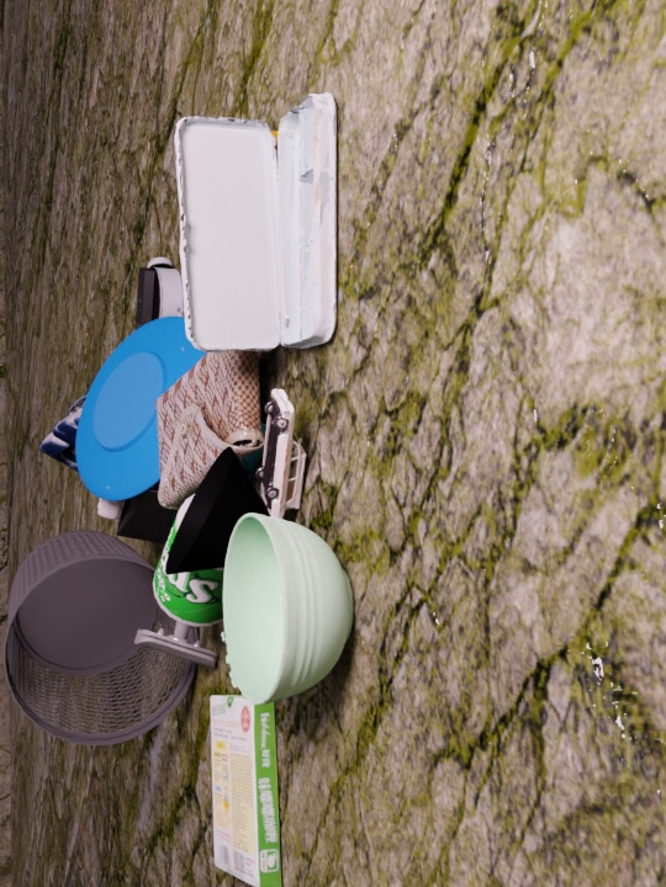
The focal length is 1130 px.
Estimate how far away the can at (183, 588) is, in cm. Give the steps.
Edge pixels: (191, 495), (188, 625)
Actual size ≈ 12.7 cm
Size in the image = sqrt((191 - 188)^2 + (625 - 495)^2) = 130 px
Depth = focal length * actual size / size in the image = 1130 * 12.7 / 130 = 110.4 cm
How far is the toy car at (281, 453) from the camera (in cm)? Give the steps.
Edge pixels: (285, 392), (270, 516)
Actual size ≈ 10.7 cm
Size in the image = sqrt((285 - 270)^2 + (516 - 392)^2) = 125 px
Depth = focal length * actual size / size in the image = 1130 * 10.7 / 125 = 96.7 cm
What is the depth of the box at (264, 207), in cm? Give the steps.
Edge pixels: (308, 95), (314, 347)
Actual size ≈ 21.0 cm
Size in the image = sqrt((314 - 308)^2 + (347 - 95)^2) = 252 px
Depth = focal length * actual size / size in the image = 1130 * 21.0 / 252 = 94.2 cm
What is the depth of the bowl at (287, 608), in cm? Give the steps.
Edge pixels: (263, 514), (263, 704)
Actual size ≈ 15.0 cm
Size in the image = 704 - 514 = 190 px
Depth = focal length * actual size / size in the image = 1130 * 15.0 / 190 = 89.2 cm
